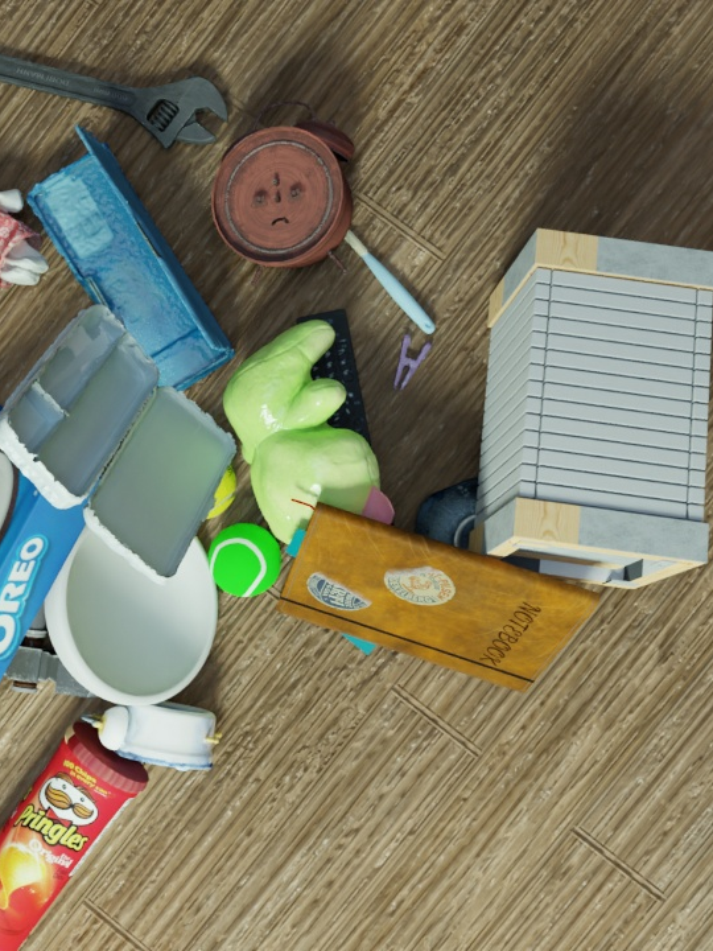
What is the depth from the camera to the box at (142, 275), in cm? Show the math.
Edge pixels: (75, 127), (223, 366)
Physical span across the line of sight ≈ 24.8 cm
Span in the image = √((223 − 75)² + (366 − 127)²) = 281 px
Focal length ≈ 1210 px
Distance from the camera = focal length × physical span / span in the image = 1210 × 24.8 / 281 = 106.8 cm
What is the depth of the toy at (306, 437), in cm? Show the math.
Edge pixels: (321, 317), (376, 521)
Physical span across the line of sight ≈ 18.0 cm
Span in the image = √((376 − 321)² + (521 − 317)²) = 211 px
Distance from the camera = focal length × physical span / span in the image = 1210 × 18.0 / 211 = 103.2 cm
